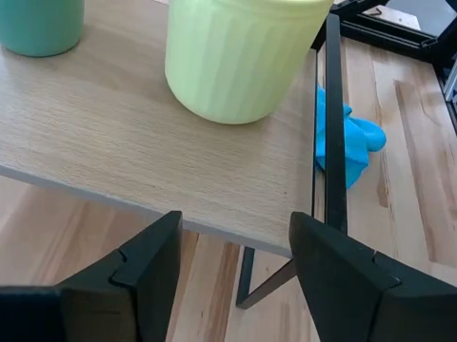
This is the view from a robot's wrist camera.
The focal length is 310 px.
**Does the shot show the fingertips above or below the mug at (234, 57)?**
Below

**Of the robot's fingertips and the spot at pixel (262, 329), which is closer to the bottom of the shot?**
The spot at pixel (262, 329)

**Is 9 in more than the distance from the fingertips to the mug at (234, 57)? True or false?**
True

